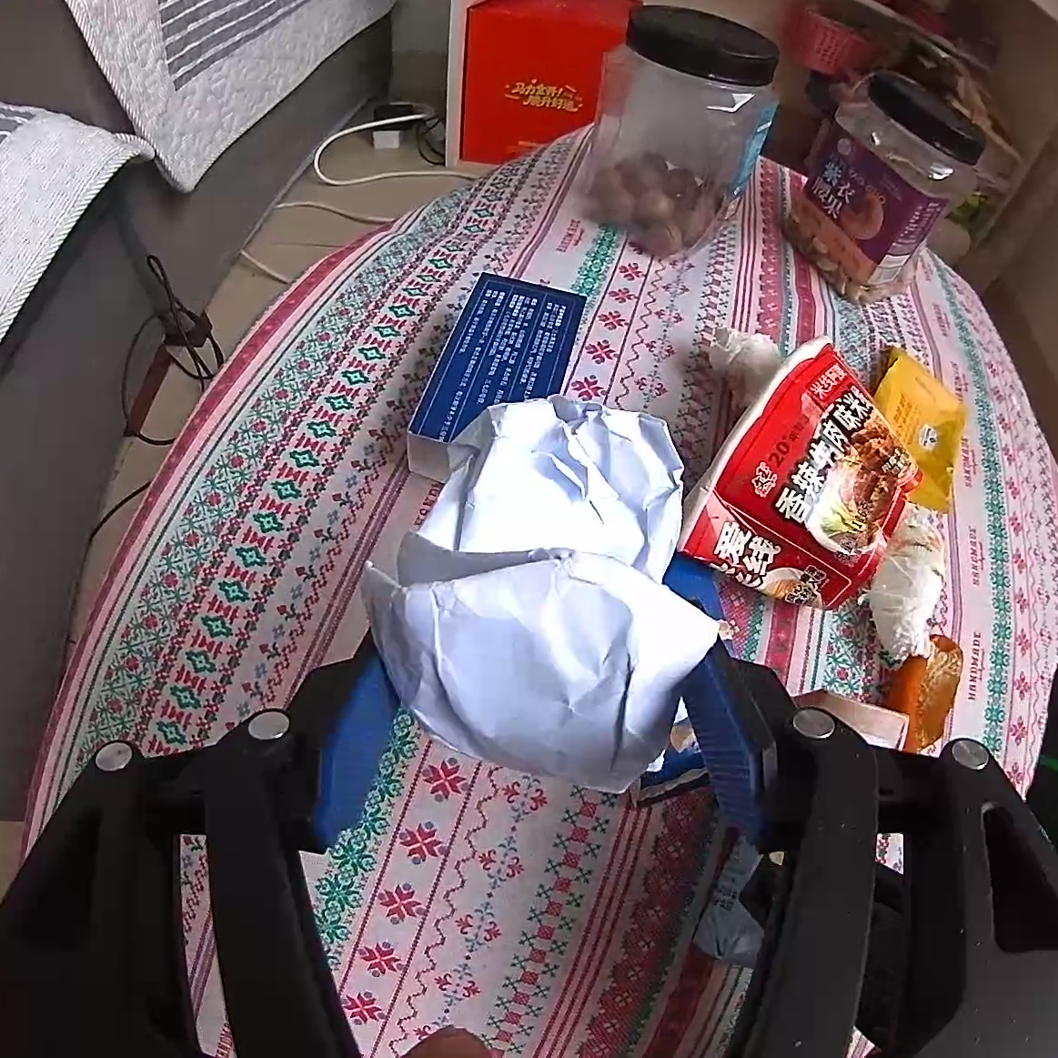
What distance is there between the white paper @ (530, 632) and the yellow packet @ (924, 415)? Answer in a sentence.

The white paper @ (530, 632) and the yellow packet @ (924, 415) are 34.5 cm apart.

need distance the red noodle bag @ (798, 505) to the blue box @ (509, 349)
Answer in a sentence.

The segment joining the red noodle bag @ (798, 505) and the blue box @ (509, 349) has a length of 14.3 cm.

How much distance separates the camera from the white paper @ (530, 632)? Answer in a sentence.

From where the picture was taken, the white paper @ (530, 632) is about 9.5 cm away.

The white paper @ (530, 632): how wide? Answer in a sentence.

To fit around the white paper @ (530, 632), the fingers should spread 6.4 cm.

Which is farther out, the red noodle bag or the blue box? Answer in a sentence.

Of the red noodle bag and the blue box, the more remote from the camera is the blue box.

